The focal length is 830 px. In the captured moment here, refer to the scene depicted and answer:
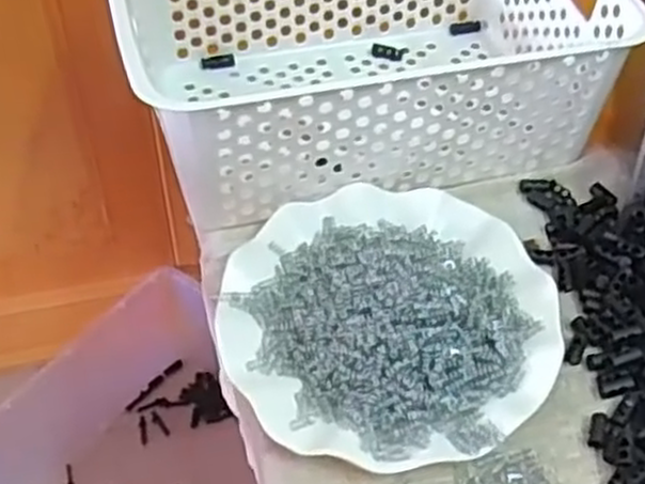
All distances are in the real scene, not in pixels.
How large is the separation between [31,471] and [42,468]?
0.037 ft

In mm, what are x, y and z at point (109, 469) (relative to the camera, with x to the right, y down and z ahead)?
(-235, 252, 943)

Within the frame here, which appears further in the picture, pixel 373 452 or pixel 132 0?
pixel 132 0

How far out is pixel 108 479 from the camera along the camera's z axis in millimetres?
936

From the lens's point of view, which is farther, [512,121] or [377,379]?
[512,121]

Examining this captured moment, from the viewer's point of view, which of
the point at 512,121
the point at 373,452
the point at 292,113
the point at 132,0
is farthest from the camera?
the point at 132,0

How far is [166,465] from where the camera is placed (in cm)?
94.7

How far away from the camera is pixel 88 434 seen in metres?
0.967

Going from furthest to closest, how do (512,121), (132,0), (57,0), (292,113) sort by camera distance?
(57,0) > (132,0) > (512,121) > (292,113)

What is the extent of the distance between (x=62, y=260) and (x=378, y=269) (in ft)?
1.870

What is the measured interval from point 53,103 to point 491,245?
45.0 cm

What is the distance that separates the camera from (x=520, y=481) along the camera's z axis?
0.406 m

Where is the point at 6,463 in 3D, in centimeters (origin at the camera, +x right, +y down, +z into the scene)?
(-33.9, 23.8, 92.3)

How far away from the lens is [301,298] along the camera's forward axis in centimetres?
45.7

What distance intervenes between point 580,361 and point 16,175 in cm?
57.7

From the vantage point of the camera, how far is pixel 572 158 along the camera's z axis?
1.797ft

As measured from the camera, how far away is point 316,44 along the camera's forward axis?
2.100 ft

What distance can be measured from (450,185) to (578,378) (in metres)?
0.151

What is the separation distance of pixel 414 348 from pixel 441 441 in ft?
0.156

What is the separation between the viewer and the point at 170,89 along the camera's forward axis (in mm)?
609

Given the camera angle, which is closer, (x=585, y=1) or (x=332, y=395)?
(x=332, y=395)

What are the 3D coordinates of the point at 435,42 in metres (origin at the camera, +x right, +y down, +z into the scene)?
(0.089, -0.158, 0.652)

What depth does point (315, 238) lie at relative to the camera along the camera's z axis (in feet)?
1.626
